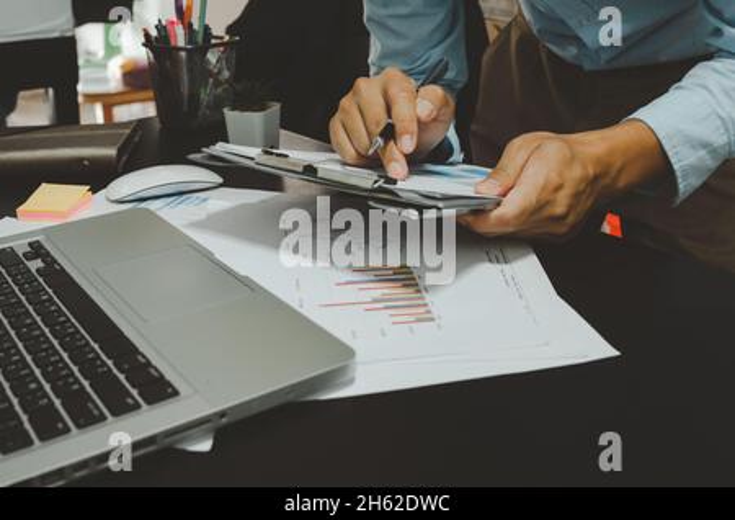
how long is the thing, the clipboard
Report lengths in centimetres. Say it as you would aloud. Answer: Twenty-five centimetres
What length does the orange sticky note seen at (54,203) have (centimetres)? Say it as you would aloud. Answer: Seven centimetres
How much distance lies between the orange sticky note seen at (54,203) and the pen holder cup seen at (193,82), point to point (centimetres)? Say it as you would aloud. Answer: Twenty-seven centimetres
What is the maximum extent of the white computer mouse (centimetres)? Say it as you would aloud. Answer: Eleven centimetres
